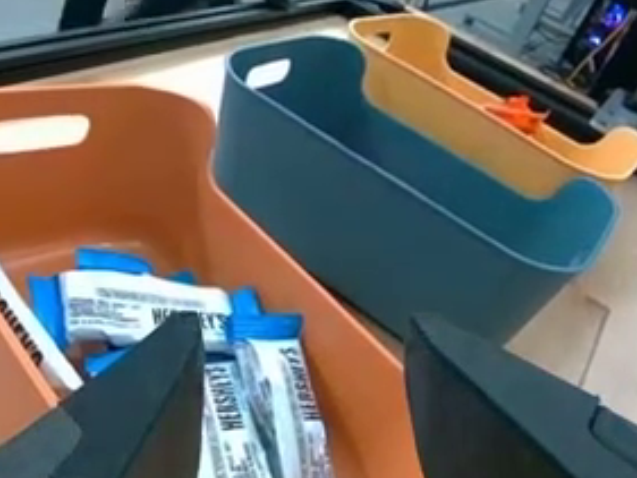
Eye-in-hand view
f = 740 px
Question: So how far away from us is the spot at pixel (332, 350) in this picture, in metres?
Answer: 0.289 m

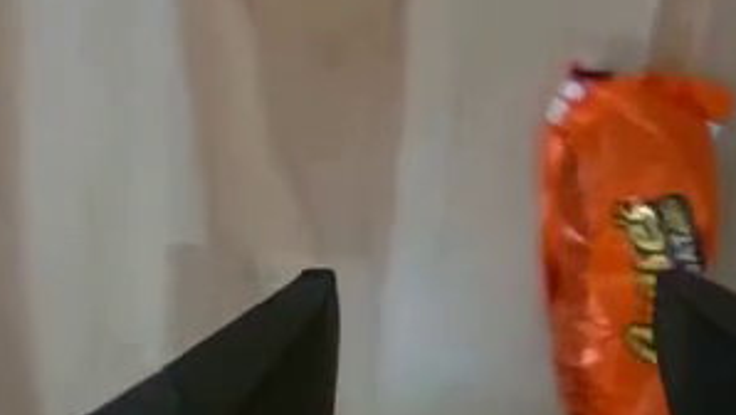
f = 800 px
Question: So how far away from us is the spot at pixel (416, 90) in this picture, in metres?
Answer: 0.146 m

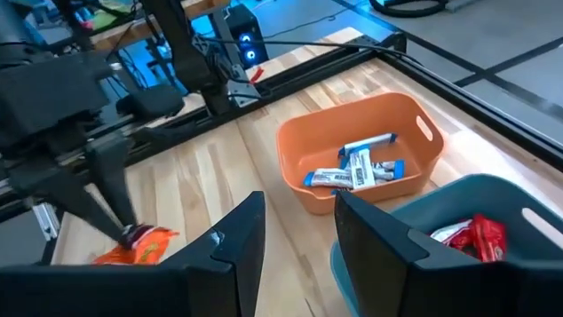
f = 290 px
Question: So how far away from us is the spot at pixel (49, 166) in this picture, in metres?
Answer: 0.184 m

